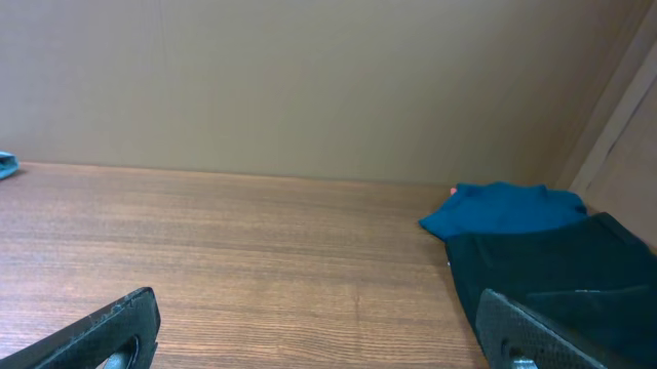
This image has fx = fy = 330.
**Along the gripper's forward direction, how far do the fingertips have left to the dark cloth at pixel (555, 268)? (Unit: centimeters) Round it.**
24 centimeters

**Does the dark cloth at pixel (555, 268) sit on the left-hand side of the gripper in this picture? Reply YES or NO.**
NO

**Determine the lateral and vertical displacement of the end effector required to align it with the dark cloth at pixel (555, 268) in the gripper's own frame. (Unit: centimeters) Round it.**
27 centimeters right, 18 centimeters down

